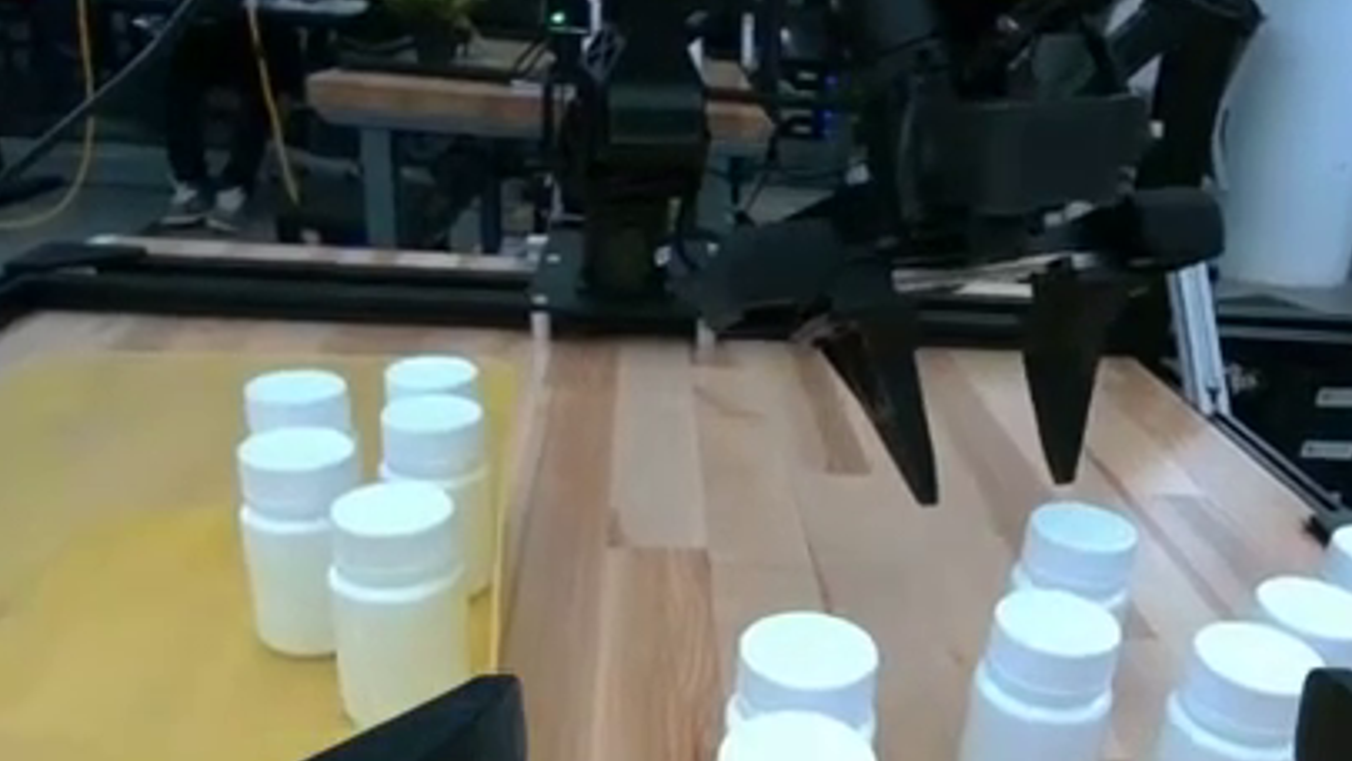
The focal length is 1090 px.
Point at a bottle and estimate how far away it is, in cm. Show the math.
Location: (1076, 559)
Edge pixels: (1025, 539), (1134, 568)
Apparent size = sqrt((1134 - 1025)**2 + (568 - 539)**2) = 113 px
Real size ~ 3.6 cm
Distance from the camera = focal length * real size / apparent size = 1090 * 3.6 / 113 = 34.7 cm
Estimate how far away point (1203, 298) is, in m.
0.721
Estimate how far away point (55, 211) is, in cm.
335.2
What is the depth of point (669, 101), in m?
0.645
